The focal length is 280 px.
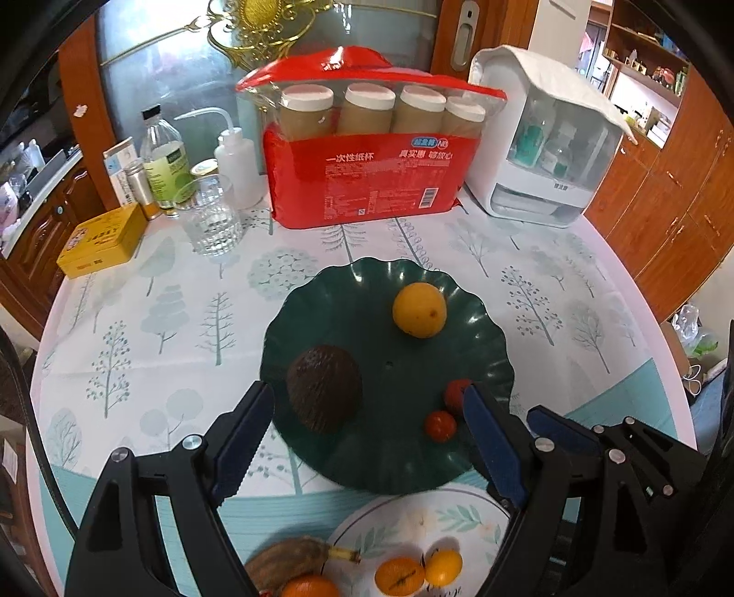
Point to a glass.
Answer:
(213, 224)

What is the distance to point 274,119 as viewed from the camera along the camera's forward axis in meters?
0.23

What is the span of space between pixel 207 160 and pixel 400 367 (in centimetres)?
43.7

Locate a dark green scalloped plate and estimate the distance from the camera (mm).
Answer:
(367, 294), 308 mm

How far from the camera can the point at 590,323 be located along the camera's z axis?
33.0 centimetres

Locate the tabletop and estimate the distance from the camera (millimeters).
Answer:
(137, 321), 272 millimeters

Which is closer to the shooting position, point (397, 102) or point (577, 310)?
point (397, 102)

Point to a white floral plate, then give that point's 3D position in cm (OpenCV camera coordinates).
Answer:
[412,519], at (4.1, 18.1, 19.4)

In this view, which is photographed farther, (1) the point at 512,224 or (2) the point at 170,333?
(1) the point at 512,224

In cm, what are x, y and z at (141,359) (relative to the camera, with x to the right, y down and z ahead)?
(-25.7, 5.6, 24.7)

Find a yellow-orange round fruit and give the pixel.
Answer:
(419, 310)

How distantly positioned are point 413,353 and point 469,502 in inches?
6.31

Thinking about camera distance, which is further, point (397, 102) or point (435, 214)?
point (435, 214)

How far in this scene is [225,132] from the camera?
0.31 m

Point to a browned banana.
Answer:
(293, 558)

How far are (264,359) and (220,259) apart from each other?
18.0 centimetres

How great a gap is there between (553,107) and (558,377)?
1.276 feet

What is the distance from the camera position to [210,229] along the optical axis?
0.31 meters

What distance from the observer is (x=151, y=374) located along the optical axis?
0.786 feet

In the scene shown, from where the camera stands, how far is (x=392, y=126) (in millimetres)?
280

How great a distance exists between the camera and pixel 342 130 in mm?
265

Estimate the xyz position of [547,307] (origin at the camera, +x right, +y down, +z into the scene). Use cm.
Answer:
(25.7, -0.5, 33.8)

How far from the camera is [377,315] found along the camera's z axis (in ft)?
0.98
